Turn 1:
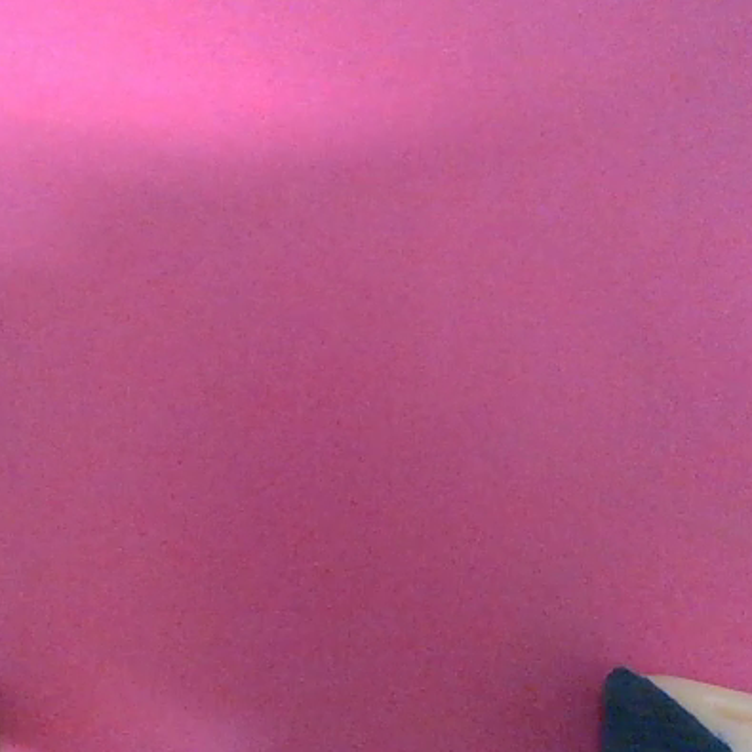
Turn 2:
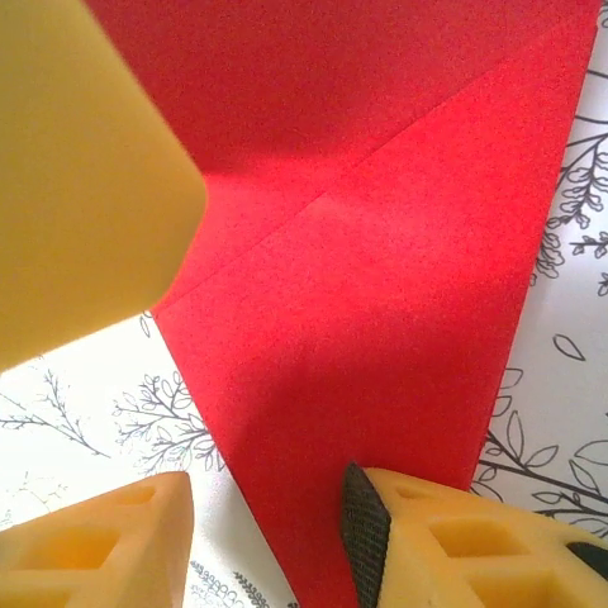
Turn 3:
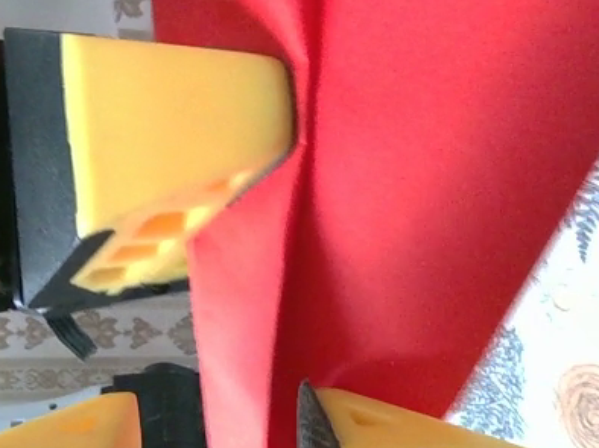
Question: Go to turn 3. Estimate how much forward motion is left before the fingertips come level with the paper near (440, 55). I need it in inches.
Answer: 0.5 inches

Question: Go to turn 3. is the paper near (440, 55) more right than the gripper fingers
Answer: yes

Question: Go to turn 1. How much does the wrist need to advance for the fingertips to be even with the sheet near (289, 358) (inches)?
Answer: 0.5 inches

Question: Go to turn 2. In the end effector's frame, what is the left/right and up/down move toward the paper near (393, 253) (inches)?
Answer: right: 0.8 inches, up: 1.6 inches

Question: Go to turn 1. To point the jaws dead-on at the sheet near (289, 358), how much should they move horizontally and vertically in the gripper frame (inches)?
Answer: left: 0.1 inches, up: 1.7 inches

